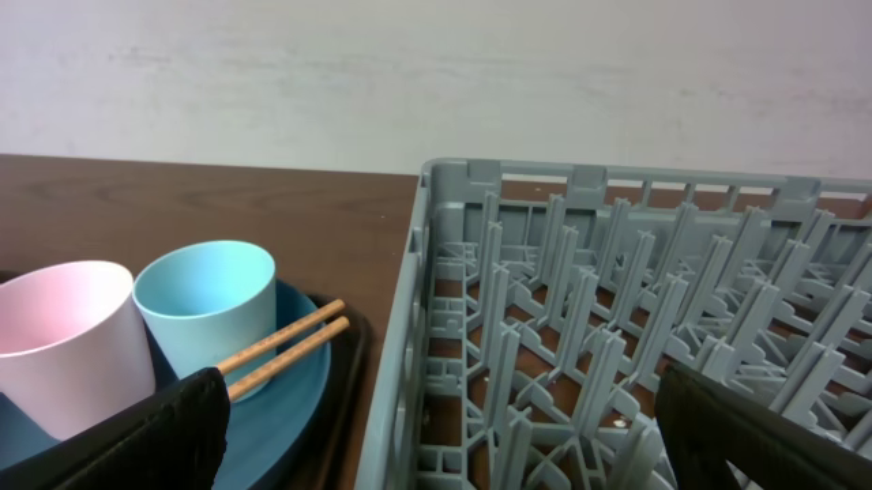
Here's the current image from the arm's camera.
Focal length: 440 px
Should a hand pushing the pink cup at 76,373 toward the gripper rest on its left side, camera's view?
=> yes
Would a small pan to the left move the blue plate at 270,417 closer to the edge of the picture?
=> no
